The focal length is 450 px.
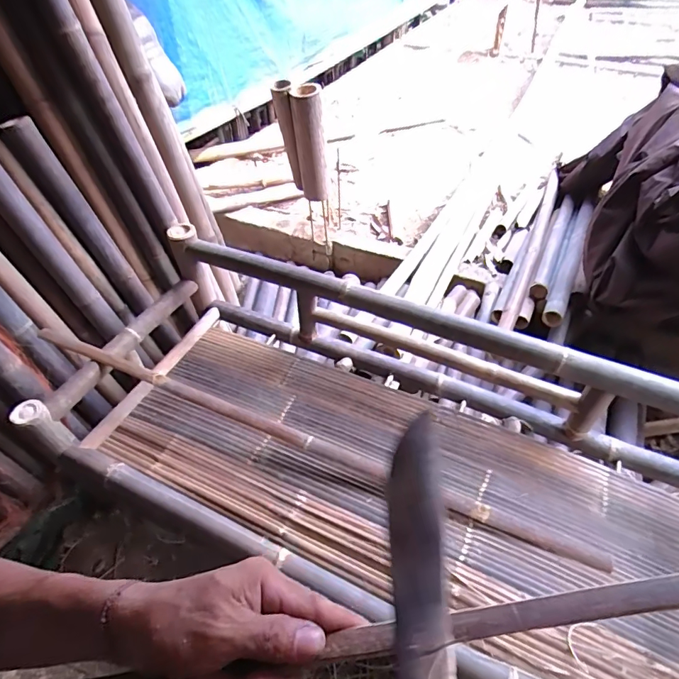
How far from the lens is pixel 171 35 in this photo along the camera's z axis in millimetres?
1881

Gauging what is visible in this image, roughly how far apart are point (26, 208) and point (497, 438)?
1.387m

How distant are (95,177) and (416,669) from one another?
57.90 inches

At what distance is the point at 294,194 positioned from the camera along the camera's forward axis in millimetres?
2244

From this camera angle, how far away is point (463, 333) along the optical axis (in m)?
1.130

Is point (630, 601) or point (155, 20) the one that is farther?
point (155, 20)

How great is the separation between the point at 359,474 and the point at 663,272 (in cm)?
100.7

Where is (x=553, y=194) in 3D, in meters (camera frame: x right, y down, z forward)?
(1.002, -0.678, 2.081)

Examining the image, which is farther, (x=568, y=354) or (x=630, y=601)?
(x=568, y=354)

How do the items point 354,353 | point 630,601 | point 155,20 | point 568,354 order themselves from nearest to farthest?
point 630,601
point 568,354
point 354,353
point 155,20

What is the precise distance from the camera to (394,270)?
1.800m

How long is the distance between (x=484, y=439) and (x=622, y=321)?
0.621 metres

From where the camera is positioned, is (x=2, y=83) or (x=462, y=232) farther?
(x=462, y=232)

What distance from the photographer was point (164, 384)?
3.929 ft

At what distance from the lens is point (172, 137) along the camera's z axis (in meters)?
1.446

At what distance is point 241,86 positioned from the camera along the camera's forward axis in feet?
7.723

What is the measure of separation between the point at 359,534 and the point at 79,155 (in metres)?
1.254

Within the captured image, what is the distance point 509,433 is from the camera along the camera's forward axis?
1174mm

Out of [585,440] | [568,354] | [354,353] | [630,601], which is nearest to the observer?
[630,601]

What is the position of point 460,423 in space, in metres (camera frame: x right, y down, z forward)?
(0.334, 0.232, 1.207)

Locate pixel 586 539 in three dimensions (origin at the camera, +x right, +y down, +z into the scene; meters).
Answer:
(0.565, 0.458, 0.992)

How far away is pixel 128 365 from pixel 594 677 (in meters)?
1.262

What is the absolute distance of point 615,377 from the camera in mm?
980
